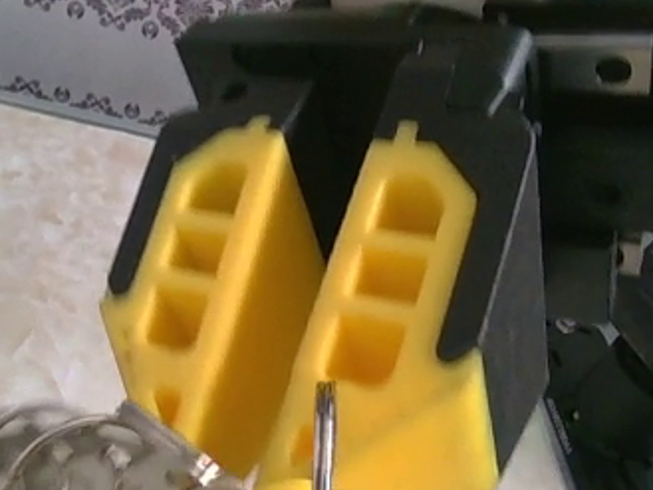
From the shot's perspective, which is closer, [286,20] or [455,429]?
[455,429]

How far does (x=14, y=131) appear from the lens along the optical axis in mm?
550

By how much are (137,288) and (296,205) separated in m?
0.031

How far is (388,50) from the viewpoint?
0.445 feet

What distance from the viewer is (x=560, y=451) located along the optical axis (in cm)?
49.0

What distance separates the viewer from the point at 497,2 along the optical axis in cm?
13.7

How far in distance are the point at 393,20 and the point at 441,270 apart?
54mm

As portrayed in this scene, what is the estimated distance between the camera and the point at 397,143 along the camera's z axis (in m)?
0.122

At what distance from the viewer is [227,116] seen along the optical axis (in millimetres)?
139

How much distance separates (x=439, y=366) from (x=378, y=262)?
2.0cm

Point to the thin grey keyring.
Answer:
(322, 447)

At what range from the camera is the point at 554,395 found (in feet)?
1.692

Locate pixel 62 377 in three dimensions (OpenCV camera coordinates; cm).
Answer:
(-13.8, 7.0, 40.7)

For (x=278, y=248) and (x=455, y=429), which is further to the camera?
(x=278, y=248)

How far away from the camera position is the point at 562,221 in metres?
0.155

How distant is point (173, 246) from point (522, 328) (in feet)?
0.192

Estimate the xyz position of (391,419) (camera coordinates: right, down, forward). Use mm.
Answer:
(9, 23, 105)

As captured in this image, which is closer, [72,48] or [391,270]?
[391,270]
